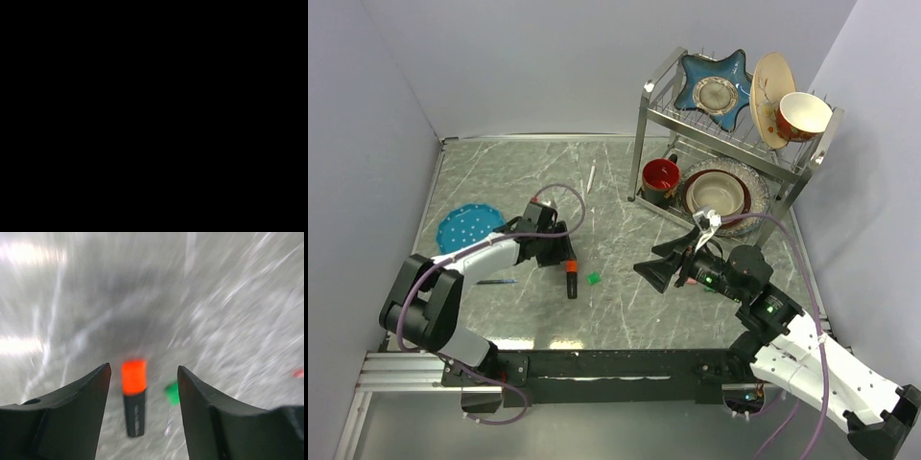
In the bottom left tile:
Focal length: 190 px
Operator: side-to-side offset of the marker at pixel column 134, row 405 from fingertips
Reply in plain English.
Robot: Just about 1.4 centimetres left.
